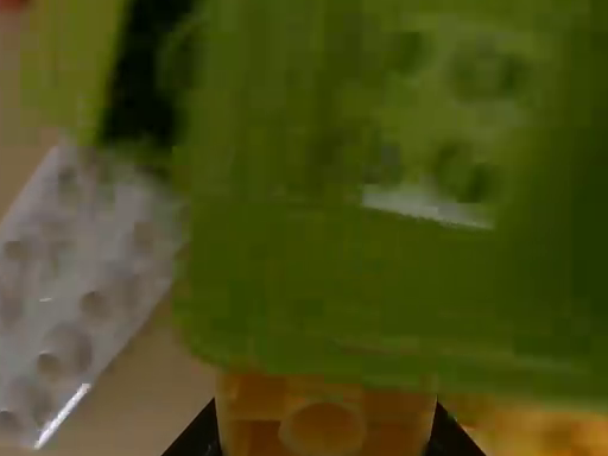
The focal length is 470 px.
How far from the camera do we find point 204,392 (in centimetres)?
11.2

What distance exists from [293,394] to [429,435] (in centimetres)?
2.2

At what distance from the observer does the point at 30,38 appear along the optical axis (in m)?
0.09

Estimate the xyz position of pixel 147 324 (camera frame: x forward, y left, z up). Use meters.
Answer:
(0.107, 0.036, -0.022)

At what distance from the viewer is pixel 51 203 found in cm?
9.4

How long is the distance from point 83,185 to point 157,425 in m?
0.06

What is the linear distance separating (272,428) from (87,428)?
0.07 metres

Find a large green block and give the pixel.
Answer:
[282, 278]

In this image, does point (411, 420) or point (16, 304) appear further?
point (16, 304)

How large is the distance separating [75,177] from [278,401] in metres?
0.06

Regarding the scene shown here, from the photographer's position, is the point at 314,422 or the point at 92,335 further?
the point at 92,335

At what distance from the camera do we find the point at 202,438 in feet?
0.23

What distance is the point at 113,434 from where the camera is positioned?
115 mm

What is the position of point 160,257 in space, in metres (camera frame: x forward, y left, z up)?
(0.098, 0.030, -0.006)

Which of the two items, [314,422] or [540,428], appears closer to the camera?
[314,422]

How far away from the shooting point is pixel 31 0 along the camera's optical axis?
0.302 ft

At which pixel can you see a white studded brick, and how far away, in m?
(56,301), 0.099 m

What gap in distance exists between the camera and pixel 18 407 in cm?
10.5

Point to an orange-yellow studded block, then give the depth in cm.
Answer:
(322,445), 7.0 cm

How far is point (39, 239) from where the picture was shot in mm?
96
